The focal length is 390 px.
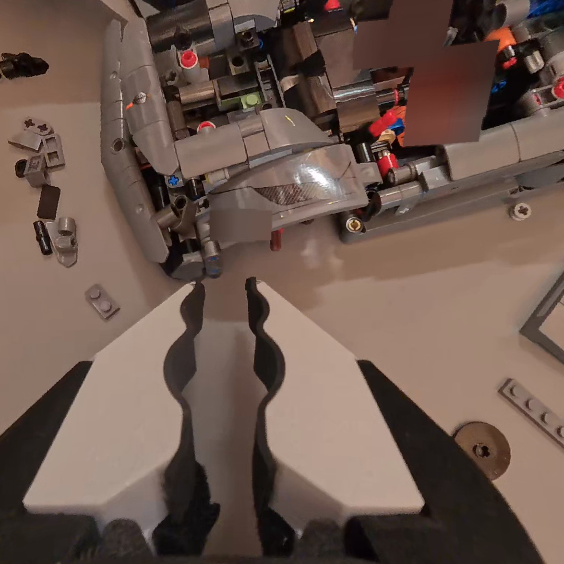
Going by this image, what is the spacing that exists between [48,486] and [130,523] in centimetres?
1.7

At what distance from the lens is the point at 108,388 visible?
0.078 metres

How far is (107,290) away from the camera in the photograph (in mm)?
172

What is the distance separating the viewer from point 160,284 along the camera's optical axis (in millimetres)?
176

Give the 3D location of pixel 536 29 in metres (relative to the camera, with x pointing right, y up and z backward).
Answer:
(0.086, 0.086, -0.162)

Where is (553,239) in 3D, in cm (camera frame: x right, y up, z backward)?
(12.2, 1.7, -20.5)

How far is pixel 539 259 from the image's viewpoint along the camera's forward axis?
0.659 ft

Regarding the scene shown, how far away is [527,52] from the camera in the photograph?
16.1 centimetres

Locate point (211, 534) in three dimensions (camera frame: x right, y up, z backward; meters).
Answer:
(-0.031, -0.107, -0.149)

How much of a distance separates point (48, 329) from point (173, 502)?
0.132m

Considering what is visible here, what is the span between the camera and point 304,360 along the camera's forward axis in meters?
0.095

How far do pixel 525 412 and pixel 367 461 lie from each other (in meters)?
0.139

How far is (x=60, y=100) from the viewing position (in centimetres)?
19.6

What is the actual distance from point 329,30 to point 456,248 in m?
0.108

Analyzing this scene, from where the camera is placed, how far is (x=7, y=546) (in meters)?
0.047

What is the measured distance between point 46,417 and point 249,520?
116mm

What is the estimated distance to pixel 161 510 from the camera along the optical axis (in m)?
0.065

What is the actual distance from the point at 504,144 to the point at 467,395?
101 millimetres
